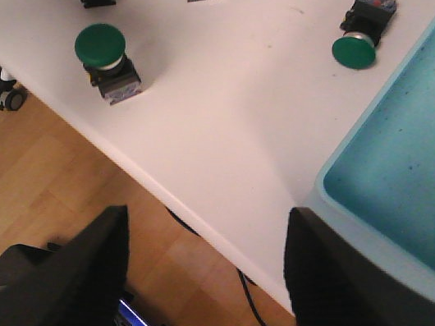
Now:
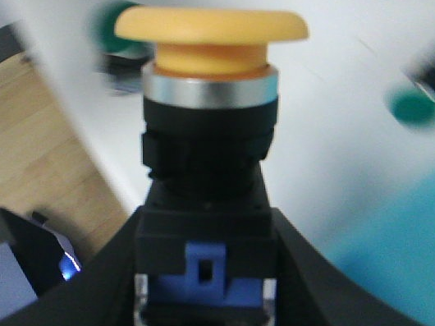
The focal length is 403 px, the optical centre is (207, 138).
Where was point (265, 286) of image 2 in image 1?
moved
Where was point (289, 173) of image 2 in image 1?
[266, 129]
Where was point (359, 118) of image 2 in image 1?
[311, 71]
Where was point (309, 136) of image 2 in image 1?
[274, 96]
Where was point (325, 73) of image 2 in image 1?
[275, 42]
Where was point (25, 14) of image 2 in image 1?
[13, 56]
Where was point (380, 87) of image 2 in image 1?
[321, 42]
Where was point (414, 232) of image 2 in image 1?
[374, 149]
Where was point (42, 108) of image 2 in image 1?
[30, 147]
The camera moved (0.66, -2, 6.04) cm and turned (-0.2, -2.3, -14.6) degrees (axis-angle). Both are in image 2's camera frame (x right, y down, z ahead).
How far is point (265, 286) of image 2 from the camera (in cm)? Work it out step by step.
In image 1: it moved, so can't triangulate
Estimated depth ≈ 7.5 cm
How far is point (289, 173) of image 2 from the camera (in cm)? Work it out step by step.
In image 1: (266, 129)
Lens distortion: small
Corrected for the turn = (266, 129) rotated by (0.2, 2.3, 14.6) degrees = (283, 145)
Shift in y = 145 - 173 = -28 px
Pixels from centre = 145 - 138 = 7 px
Depth = (focal length * move down - pixels from centre * move ahead) / shift = (403 * (-2) - 7 * 6.04) / (-28) = (-806 - 42.28) / (-28) = -848.28 / (-28) = 30.3 cm
